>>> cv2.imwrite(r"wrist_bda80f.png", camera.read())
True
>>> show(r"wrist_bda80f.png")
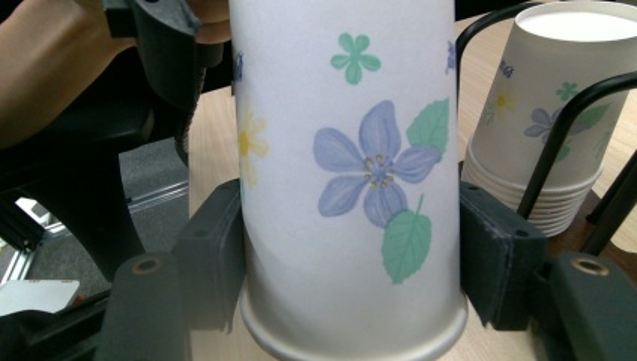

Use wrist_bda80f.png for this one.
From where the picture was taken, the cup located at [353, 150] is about 5.5 centimeters away.
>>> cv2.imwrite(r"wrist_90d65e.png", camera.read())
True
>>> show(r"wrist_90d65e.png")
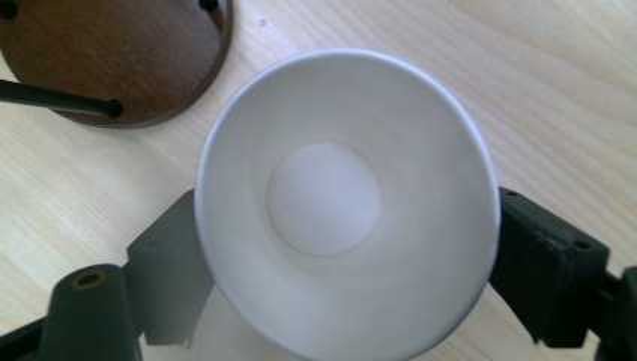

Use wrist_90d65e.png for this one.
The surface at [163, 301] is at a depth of 6.6 centimeters.
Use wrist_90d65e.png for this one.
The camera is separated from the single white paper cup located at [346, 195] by 14.0 centimeters.
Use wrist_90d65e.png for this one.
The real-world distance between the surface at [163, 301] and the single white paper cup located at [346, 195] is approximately 8.8 centimeters.
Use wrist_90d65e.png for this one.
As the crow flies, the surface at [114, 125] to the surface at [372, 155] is 11.7 centimeters.
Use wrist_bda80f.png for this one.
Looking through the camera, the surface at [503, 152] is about 18.1 centimeters away.
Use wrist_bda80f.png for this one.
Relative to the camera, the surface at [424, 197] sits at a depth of 5.8 centimeters.
